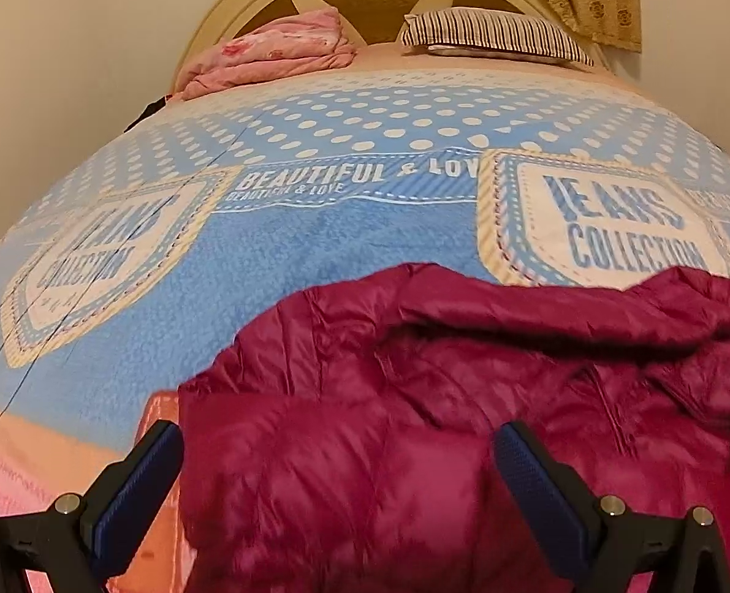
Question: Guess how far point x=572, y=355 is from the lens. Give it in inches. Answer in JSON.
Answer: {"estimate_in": 6.8}

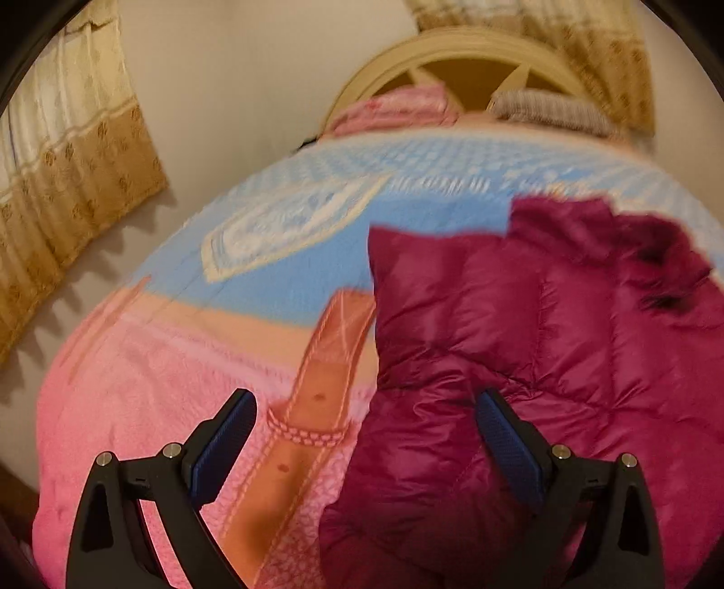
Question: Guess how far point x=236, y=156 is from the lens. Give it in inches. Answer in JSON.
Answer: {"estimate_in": 60.8}

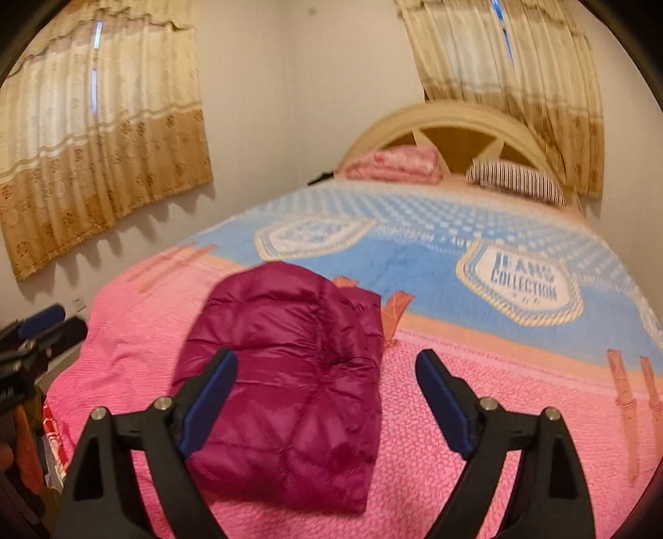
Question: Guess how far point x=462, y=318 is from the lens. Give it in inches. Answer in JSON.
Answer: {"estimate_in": 14.4}

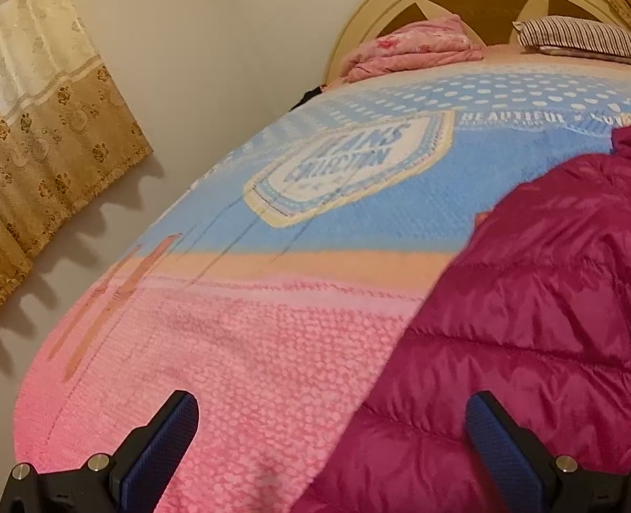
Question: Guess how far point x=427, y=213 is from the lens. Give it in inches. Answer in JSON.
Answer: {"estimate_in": 10.5}

